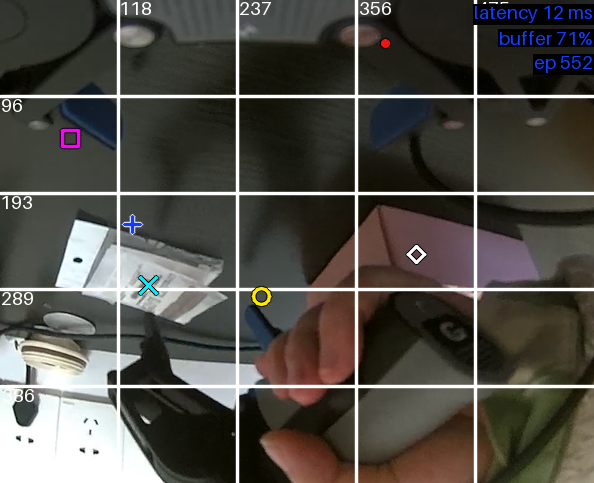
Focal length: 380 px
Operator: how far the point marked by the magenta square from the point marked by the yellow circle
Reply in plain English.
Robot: Roughly 212 millimeters.
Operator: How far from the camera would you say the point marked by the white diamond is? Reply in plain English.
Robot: It's roughly 230 millimeters from the lens.
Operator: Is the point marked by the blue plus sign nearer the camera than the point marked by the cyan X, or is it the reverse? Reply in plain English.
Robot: The point marked by the blue plus sign is nearer.
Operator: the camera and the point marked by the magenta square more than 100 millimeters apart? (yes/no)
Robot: yes
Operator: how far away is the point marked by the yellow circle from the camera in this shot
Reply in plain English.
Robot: Estimated at 332 millimeters.
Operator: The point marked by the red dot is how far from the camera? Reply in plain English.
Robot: Estimated at 60 millimeters.
